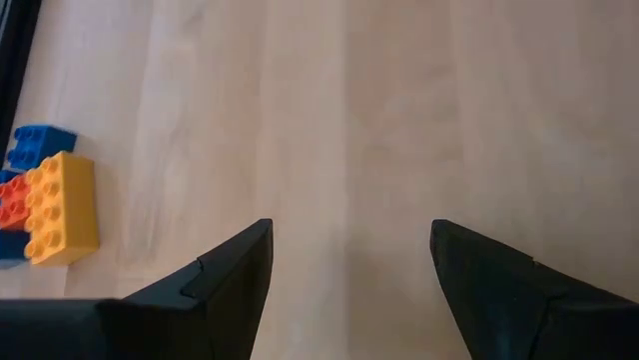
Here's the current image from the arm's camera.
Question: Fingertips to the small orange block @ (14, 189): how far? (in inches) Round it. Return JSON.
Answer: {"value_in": 9}

